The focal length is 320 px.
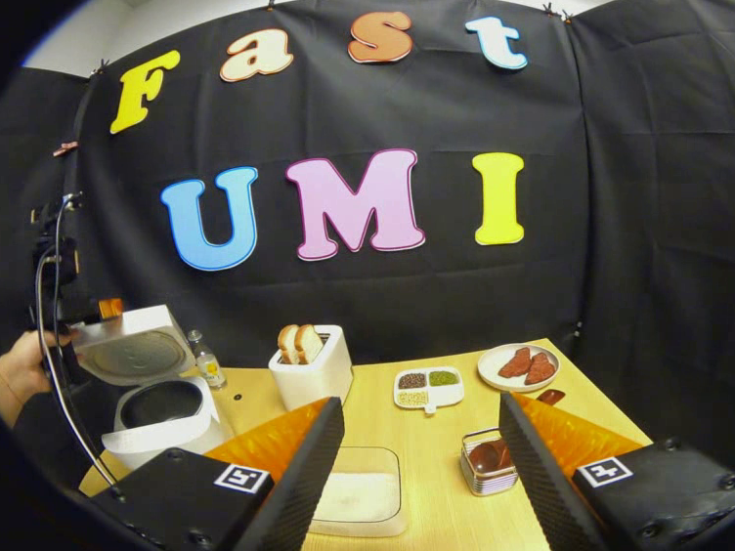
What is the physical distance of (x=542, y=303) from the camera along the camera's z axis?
0.92m

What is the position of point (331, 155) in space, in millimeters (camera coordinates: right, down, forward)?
(-106, -364, 794)

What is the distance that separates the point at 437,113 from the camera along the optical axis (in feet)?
2.52

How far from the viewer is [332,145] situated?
2.579ft

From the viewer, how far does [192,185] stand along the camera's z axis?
2.577ft

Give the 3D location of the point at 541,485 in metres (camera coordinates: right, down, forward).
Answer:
(0.051, 0.078, 0.067)

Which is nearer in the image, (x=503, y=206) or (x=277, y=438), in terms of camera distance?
(x=277, y=438)

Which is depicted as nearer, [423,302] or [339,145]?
[339,145]

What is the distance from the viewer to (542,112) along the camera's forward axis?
0.76 metres

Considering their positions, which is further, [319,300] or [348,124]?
[319,300]

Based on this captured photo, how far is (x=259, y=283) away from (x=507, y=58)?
113.2 cm

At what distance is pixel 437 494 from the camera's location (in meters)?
0.37

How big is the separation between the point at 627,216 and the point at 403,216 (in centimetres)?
71.7

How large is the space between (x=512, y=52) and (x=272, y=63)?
78.1cm

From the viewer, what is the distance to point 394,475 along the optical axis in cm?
42.8

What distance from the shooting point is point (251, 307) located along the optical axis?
35.19 inches

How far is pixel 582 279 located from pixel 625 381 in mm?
451

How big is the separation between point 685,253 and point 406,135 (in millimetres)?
894

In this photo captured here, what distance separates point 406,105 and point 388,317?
0.70 m

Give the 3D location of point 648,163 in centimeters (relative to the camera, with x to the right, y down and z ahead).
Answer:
(81.8, -37.5, 58.9)

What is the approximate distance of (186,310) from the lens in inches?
34.58
